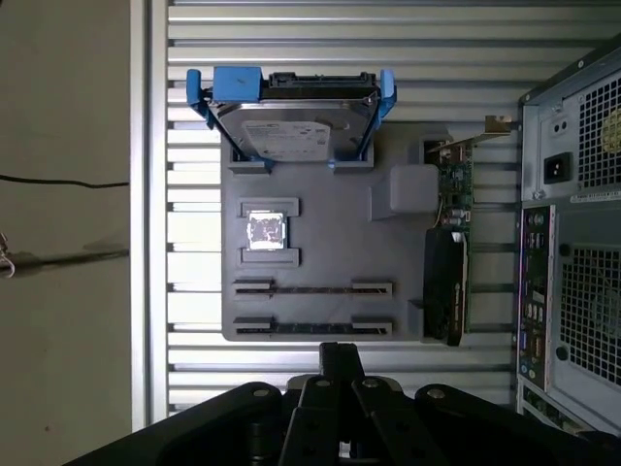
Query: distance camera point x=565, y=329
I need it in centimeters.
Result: I'd say 29.3 cm.
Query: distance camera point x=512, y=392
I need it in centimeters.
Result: I'd say 37.1 cm.
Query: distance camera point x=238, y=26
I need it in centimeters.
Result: I'd say 36.7 cm.
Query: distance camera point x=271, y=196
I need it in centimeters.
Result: I'd say 36.1 cm.
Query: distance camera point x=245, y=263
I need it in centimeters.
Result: I'd say 35.9 cm.
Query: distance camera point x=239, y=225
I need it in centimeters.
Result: I'd say 36.1 cm.
